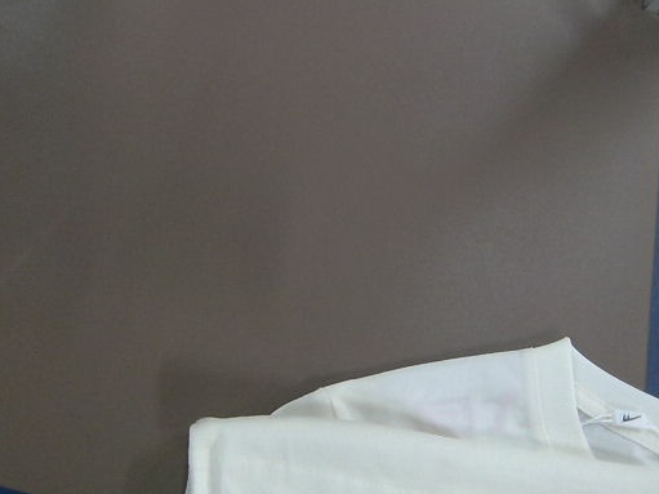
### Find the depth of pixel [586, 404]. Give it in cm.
31.2cm.

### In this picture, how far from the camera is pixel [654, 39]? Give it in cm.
It's roughly 39.7cm from the lens.

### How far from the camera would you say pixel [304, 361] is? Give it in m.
0.289m, roughly.

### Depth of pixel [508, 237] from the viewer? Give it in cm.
I'd say 33.2cm.

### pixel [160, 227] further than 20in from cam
no

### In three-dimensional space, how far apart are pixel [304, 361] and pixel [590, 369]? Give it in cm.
That's roughly 15.1cm.

